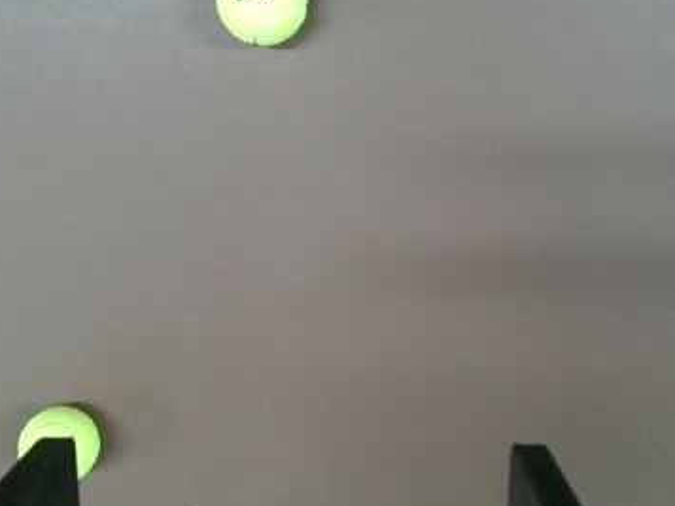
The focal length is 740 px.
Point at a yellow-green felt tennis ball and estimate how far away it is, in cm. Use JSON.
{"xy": [63, 421], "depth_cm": 63.2}
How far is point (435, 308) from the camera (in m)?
0.65
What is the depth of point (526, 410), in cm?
66.6
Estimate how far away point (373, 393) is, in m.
0.66
